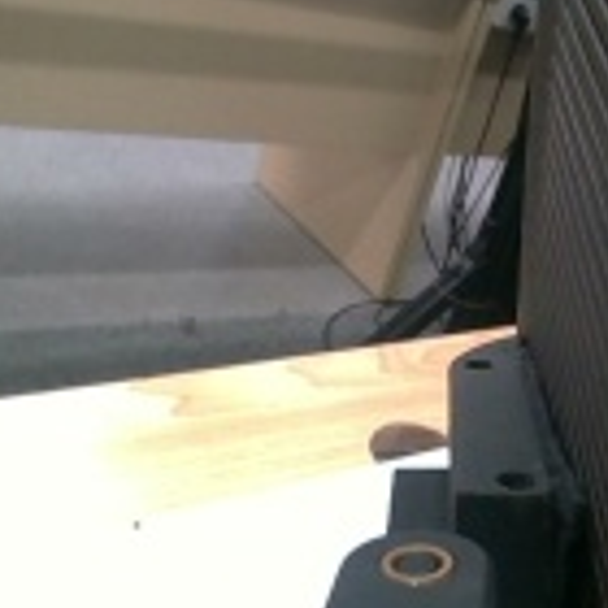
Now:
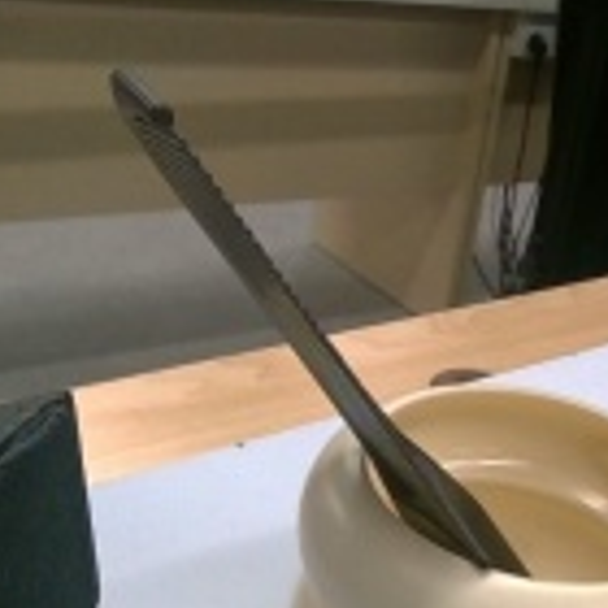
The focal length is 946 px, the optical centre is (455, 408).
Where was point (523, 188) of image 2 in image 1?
[483, 163]
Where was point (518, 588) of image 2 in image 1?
out of view
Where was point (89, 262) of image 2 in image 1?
[10, 169]
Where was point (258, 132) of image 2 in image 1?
[212, 63]
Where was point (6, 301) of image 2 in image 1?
out of view
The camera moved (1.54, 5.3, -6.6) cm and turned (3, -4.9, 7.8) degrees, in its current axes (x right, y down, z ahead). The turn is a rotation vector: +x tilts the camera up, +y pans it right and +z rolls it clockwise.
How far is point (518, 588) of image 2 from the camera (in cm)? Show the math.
In image 1: out of view, so can't triangulate
Depth by eye ≈ 18.6 cm
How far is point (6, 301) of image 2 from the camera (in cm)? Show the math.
In image 1: out of view, so can't triangulate
Depth by eye ≈ 191.5 cm
